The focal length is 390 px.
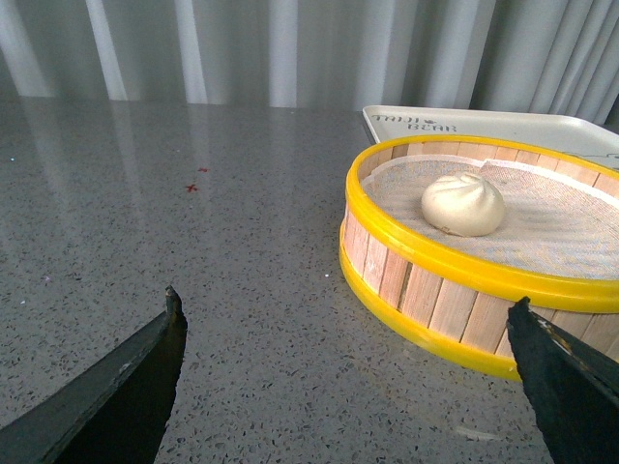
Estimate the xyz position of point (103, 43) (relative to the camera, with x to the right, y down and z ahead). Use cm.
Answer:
(-33.3, -31.5, 62.0)

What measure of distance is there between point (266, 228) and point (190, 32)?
0.453m

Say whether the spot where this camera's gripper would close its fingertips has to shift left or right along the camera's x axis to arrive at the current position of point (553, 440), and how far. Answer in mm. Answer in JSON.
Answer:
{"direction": "right", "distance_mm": 45}

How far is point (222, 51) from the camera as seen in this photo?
0.642 metres

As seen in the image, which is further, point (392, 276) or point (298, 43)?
point (298, 43)

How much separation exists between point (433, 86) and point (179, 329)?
713 mm

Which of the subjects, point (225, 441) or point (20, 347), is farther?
point (20, 347)

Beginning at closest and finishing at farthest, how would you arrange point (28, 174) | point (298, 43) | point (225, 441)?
point (225, 441) < point (28, 174) < point (298, 43)

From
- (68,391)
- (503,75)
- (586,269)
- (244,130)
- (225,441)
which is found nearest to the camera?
(68,391)

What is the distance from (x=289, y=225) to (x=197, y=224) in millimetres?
80

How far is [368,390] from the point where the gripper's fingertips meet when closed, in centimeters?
11.8

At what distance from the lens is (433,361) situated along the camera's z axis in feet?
0.721

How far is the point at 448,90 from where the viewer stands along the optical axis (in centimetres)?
68.0

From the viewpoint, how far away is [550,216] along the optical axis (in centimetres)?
31.7

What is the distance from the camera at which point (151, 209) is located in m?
0.354

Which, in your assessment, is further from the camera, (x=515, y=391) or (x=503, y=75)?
(x=503, y=75)

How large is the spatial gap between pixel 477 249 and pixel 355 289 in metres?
0.091

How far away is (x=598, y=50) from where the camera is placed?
25.19 inches

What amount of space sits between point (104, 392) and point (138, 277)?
0.221 m

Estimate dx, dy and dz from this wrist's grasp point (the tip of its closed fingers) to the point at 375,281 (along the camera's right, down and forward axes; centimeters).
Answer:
(3.3, 0.6, 13.9)

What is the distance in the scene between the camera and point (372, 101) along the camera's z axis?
689mm

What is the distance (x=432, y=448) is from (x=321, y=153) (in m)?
0.382

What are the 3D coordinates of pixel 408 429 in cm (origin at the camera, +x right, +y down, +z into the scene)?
(4.8, 9.2, 18.3)

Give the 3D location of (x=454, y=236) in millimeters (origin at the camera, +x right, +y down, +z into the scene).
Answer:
(107, -1, 283)

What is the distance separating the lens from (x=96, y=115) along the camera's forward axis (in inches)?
23.73

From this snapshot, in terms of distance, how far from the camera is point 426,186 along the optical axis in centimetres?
35.2

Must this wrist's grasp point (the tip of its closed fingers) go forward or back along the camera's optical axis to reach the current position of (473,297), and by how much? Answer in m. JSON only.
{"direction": "forward", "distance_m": 0.094}
